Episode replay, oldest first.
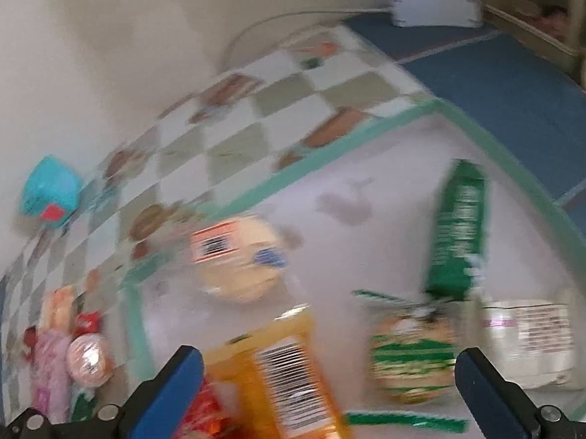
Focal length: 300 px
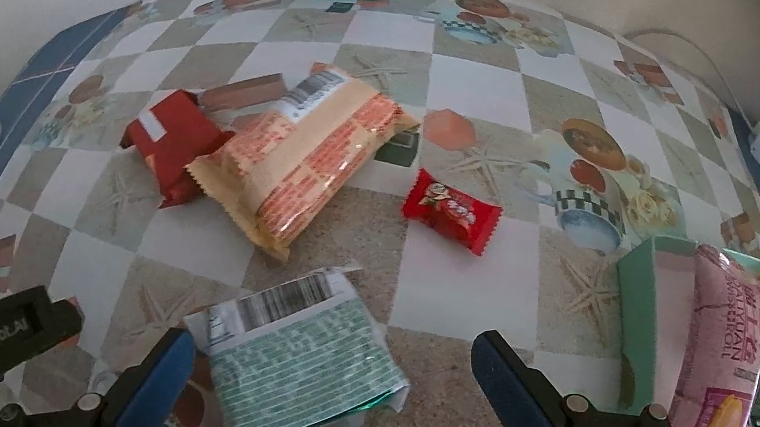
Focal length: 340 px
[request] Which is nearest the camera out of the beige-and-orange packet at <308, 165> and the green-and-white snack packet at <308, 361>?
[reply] the green-and-white snack packet
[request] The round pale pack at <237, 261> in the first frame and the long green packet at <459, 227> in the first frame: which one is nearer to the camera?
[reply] Closer: the long green packet
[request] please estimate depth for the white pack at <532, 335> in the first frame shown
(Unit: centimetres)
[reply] 13.1 centimetres.
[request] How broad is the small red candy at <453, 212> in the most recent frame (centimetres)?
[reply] Around 2.1 centimetres across.
